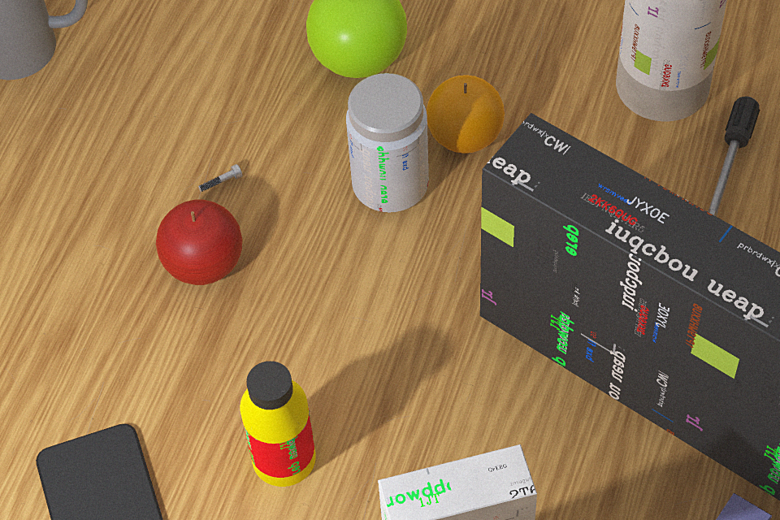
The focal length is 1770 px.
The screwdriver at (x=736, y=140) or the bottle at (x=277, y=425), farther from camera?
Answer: screwdriver
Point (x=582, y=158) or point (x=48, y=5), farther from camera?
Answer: point (x=48, y=5)
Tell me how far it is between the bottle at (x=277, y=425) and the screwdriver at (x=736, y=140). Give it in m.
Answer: 0.45
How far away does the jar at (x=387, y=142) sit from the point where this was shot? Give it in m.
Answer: 1.30
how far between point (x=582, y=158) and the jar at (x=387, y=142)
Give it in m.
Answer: 0.19
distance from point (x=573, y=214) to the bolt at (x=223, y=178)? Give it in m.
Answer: 0.36
